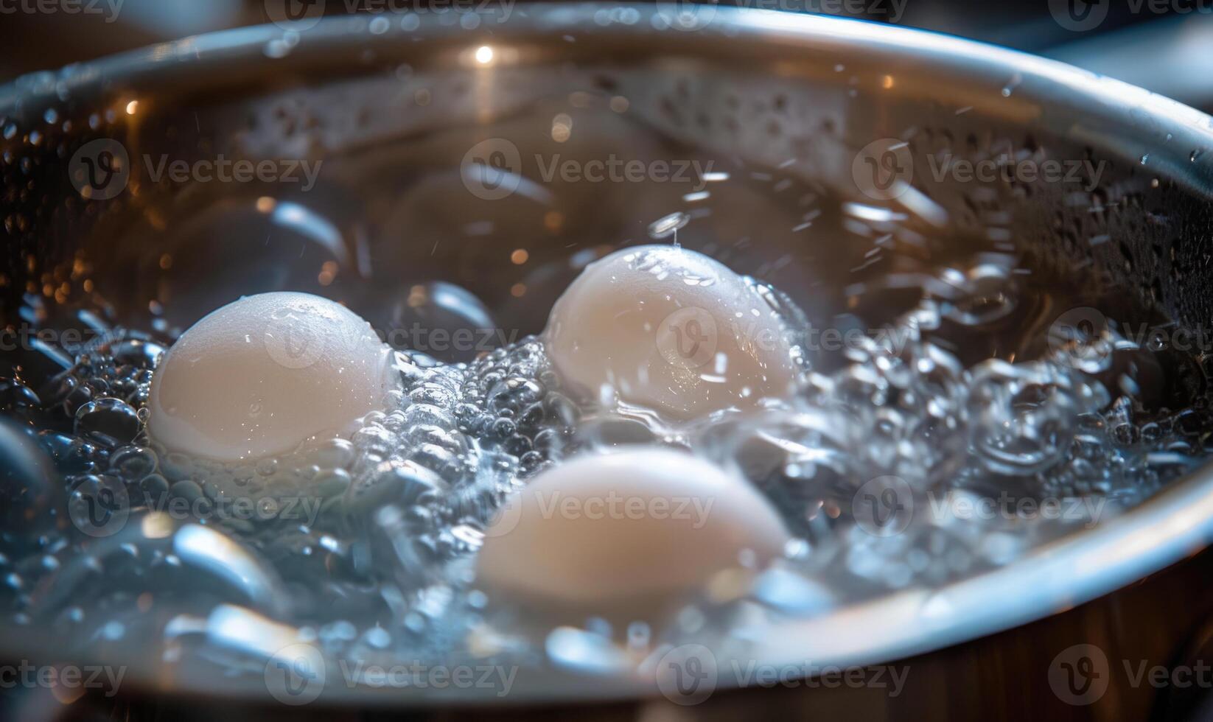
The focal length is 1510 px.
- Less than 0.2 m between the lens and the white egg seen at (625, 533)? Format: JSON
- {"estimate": false}
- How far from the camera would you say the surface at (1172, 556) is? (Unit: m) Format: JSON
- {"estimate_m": 0.222}
